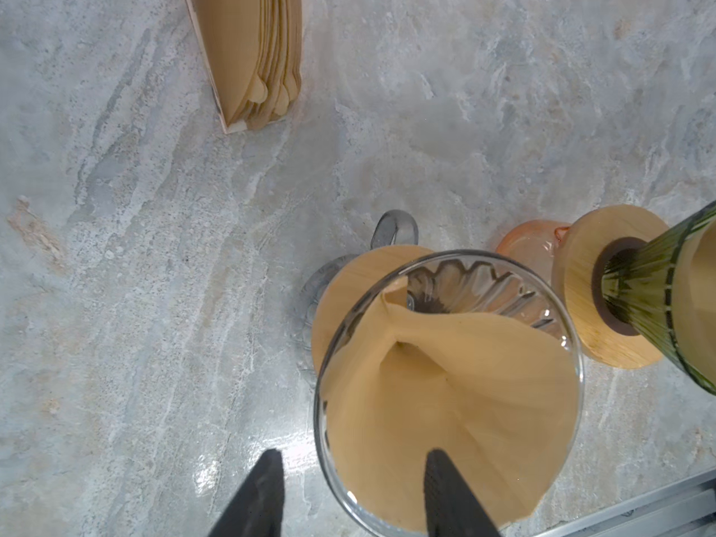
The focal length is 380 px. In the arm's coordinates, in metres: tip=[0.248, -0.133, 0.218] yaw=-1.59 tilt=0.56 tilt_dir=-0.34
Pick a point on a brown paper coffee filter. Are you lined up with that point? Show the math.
Brown paper coffee filter: pixel (458, 373)
Going straight down, the gripper lands at: (333, 417)
Offset right in the picture ≈ 0.067 m
Offset up in the picture ≈ 0.000 m
Picture right, in the arm's axes = (cos(yaw), sin(yaw)) = (cos(-1.59), sin(-1.59)) = (-0.019, -1.000)
Picture up, in the arm's axes = (-sin(yaw), cos(yaw)) = (1.000, -0.019)
Move = offset right × picture right + offset up × picture up = 0.067 × (-0.019, -1.000) + 0.000 × (1.000, -0.019) = (-0.001, -0.067) m
Target = tip + move = (0.248, -0.133) + (-0.001, -0.067) = (0.247, -0.200) m
Length of the move = √((-0.001)² + (-0.067)²) = 0.067 m
Lined up (within 0.02 m)? 0.067 ≥ 0.02, so no
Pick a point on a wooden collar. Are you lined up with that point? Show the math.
Wooden collar: pixel (586, 257)
Going straight down, the gripper lands at: (333, 417)
Offset right in the picture ≈ 0.174 m
Offset up in the picture ≈ 0.056 m
Picture right, in the arm's axes = (cos(yaw), sin(yaw)) = (cos(-1.59), sin(-1.59)) = (-0.019, -1.000)
Picture up, in the arm's axes = (-sin(yaw), cos(yaw)) = (1.000, -0.019)
Move = offset right × picture right + offset up × picture up = 0.174 × (-0.019, -1.000) + 0.056 × (1.000, -0.019) = (0.053, -0.175) m
Target = tip + move = (0.248, -0.133) + (0.053, -0.175) = (0.301, -0.308) m
Length of the move = √(0.053² + (-0.175)²) = 0.183 m
Lined up (within 0.02 m)? 0.183 ≥ 0.02, so no
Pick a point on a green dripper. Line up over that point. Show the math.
Green dripper: pixel (656, 292)
Going straight down, the gripper lands at: (333, 417)
Offset right in the picture ≈ 0.166 m
Offset up in the picture ≈ 0.037 m
Picture right, in the arm's axes = (cos(yaw), sin(yaw)) = (cos(-1.59), sin(-1.59)) = (-0.019, -1.000)
Picture up, in the arm's axes = (-sin(yaw), cos(yaw)) = (1.000, -0.019)
Move = offset right × picture right + offset up × picture up = 0.166 × (-0.019, -1.000) + 0.037 × (1.000, -0.019) = (0.034, -0.167) m
Target = tip + move = (0.248, -0.133) + (0.034, -0.167) = (0.282, -0.300) m
Length of the move = √(0.034² + (-0.167)²) = 0.170 m
Lined up before the move (within 0.02 m)? 0.170 ≥ 0.02, so no
